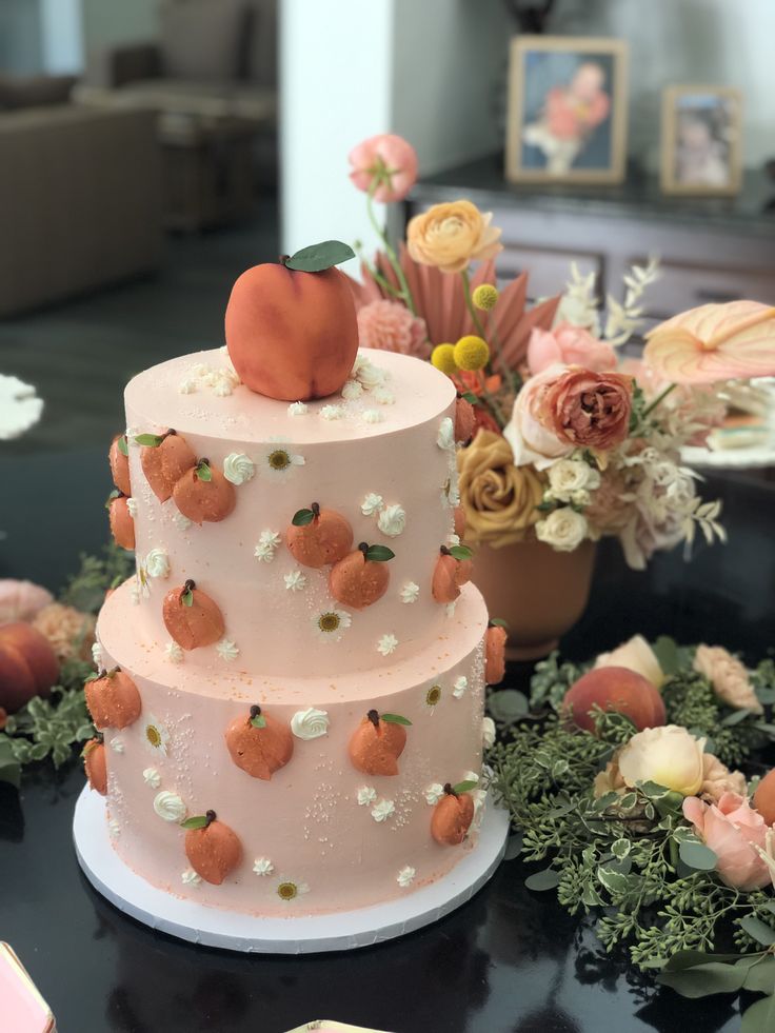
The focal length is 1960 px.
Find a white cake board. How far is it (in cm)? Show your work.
Position in the image: (278, 928)
Endpoints: (92, 883), (464, 902)
Size in the image = √((464 − 92)² + (902 − 883)²) = 372 px
Actual size ≈ 20.8 cm
Depth = focal length × actual size ÷ size in the image = 1960 × 20.8 ÷ 372 = 109.6 cm
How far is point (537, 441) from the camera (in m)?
1.27
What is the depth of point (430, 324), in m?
1.39
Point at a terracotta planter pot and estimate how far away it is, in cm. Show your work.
Position in the image: (534, 592)
Endpoints: (523, 659), (542, 542)
Size in the image = √((542 − 523)² + (659 − 542)²) = 119 px
Actual size ≈ 8.2 cm
Depth = focal length × actual size ÷ size in the image = 1960 × 8.2 ÷ 119 = 135.1 cm
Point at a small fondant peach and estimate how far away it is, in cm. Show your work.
Position in the image: (259, 743)
Endpoints: (235, 718), (282, 767)
Size in the image = √((282 − 235)² + (767 − 718)²) = 68 px
Actual size ≈ 3.6 cm
Depth = focal length × actual size ÷ size in the image = 1960 × 3.6 ÷ 68 = 103.8 cm
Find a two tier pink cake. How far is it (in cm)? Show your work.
Position in the image: (285, 643)
Endpoints: (290, 913), (298, 403)
Size in the image = √((298 − 290)² + (913 − 403)²) = 510 px
Actual size ≈ 28.1 cm
Depth = focal length × actual size ÷ size in the image = 1960 × 28.1 ÷ 510 = 108.0 cm
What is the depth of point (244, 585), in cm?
106.3
